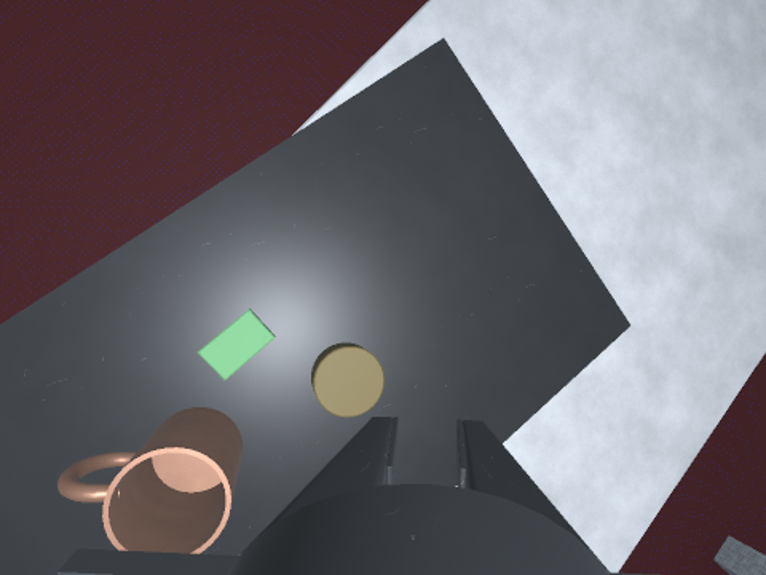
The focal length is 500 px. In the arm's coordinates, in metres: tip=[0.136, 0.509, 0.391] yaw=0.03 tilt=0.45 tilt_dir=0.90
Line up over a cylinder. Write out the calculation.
Cylinder: pixel (347, 379)
Going straight down, the gripper lands at: (328, 339)
Offset right in the picture: about 0.012 m
Offset up in the picture: about -0.028 m
Picture right, in the arm's axes = (cos(yaw), sin(yaw)) = (cos(0.03), sin(0.03)) = (1.000, 0.030)
Picture up, in the arm's axes = (-sin(yaw), cos(yaw)) = (-0.030, 1.000)
Move = offset right * picture right + offset up * picture up = 0.012 * (1.000, 0.030) + (-0.028) * (-0.030, 1.000) = (0.013, -0.028) m
Goal = tip + move = (0.136, 0.509) + (0.013, -0.028) = (0.149, 0.481) m
Length of the move = sqrt(0.013^2 + (-0.028)^2) = 0.031 m
Lined up before moving (within 0.02 m)? 0.031 >= 0.02, so no
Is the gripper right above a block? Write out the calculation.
Block: pixel (236, 344)
Going straight down, the gripper lands at: (328, 339)
Offset right in the picture: about -0.071 m
Offset up in the picture: about -0.003 m
Picture right, in the arm's axes = (cos(yaw), sin(yaw)) = (cos(0.03), sin(0.03)) = (1.000, 0.030)
Picture up, in the arm's axes = (-sin(yaw), cos(yaw)) = (-0.030, 1.000)
Move = offset right * picture right + offset up * picture up = -0.071 * (1.000, 0.030) + (-0.003) * (-0.030, 1.000) = (-0.071, -0.005) m
Goal = tip + move = (0.136, 0.509) + (-0.071, -0.005) = (0.065, 0.504) m
Length of the move = sqrt((-0.071)^2 + (-0.005)^2) = 0.071 m
Lined up (within 0.02 m)? 0.071 >= 0.02, so no
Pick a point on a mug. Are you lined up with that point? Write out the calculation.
Mug: pixel (166, 484)
Going straight down, the gripper lands at: (328, 339)
Offset right in the picture: about -0.118 m
Offset up in the picture: about -0.111 m
Picture right, in the arm's axes = (cos(yaw), sin(yaw)) = (cos(0.03), sin(0.03)) = (1.000, 0.030)
Picture up, in the arm's axes = (-sin(yaw), cos(yaw)) = (-0.030, 1.000)
Move = offset right * picture right + offset up * picture up = -0.118 * (1.000, 0.030) + (-0.111) * (-0.030, 1.000) = (-0.115, -0.115) m
Goal = tip + move = (0.136, 0.509) + (-0.115, -0.115) = (0.021, 0.394) m
Length of the move = sqrt((-0.115)^2 + (-0.115)^2) = 0.163 m
Lined up (within 0.02 m)? 0.163 >= 0.02, so no
